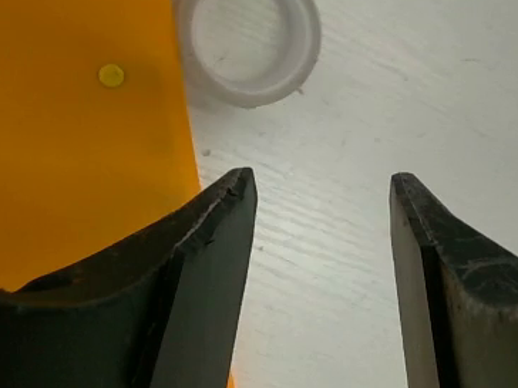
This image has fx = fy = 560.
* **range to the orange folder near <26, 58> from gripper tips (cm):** 10.0
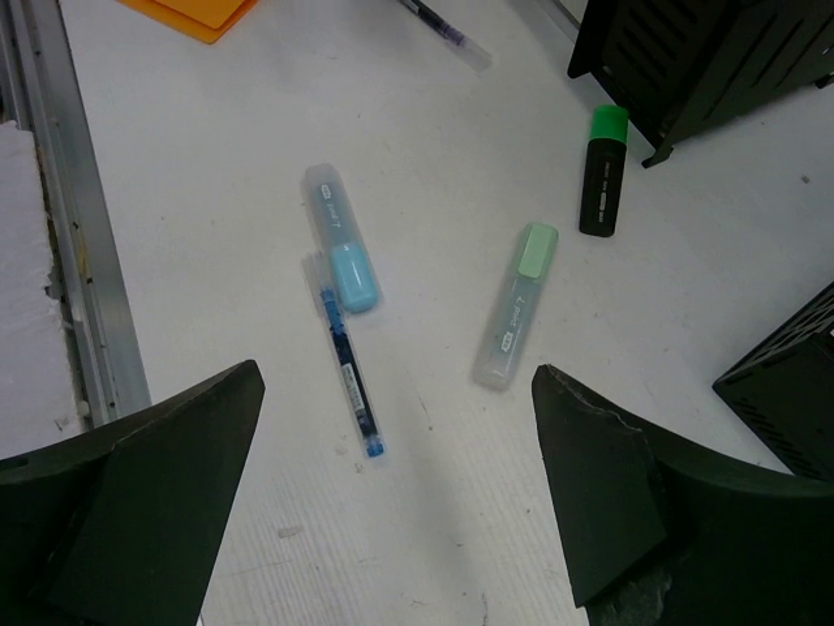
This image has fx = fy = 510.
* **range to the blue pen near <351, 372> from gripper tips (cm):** 17.0
